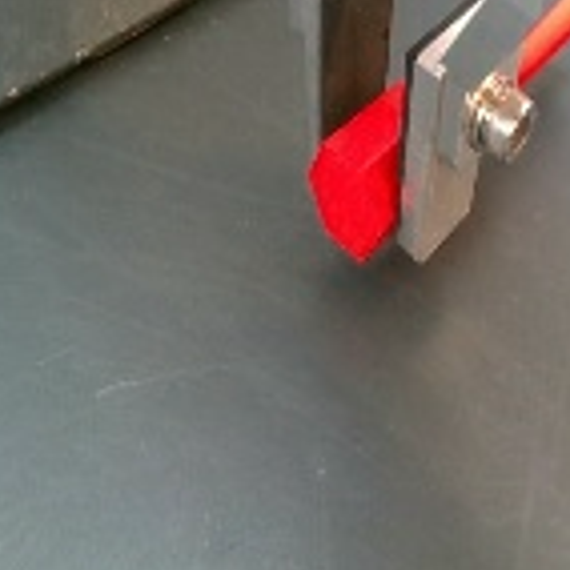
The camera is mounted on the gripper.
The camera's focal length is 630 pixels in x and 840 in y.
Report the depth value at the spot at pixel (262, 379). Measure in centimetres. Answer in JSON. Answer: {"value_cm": 14.4}
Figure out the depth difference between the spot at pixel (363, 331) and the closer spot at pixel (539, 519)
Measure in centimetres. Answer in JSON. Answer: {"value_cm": 2.8}
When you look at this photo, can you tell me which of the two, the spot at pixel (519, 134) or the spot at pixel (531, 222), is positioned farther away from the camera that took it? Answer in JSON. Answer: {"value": "spot at pixel (531, 222)"}
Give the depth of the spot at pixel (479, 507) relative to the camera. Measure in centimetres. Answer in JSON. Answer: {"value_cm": 12.3}
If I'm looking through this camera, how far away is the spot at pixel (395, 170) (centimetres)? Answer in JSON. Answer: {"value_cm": 14.4}
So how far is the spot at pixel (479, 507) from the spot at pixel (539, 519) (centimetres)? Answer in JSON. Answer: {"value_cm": 1.2}
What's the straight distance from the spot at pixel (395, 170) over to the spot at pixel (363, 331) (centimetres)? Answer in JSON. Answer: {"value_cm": 2.9}
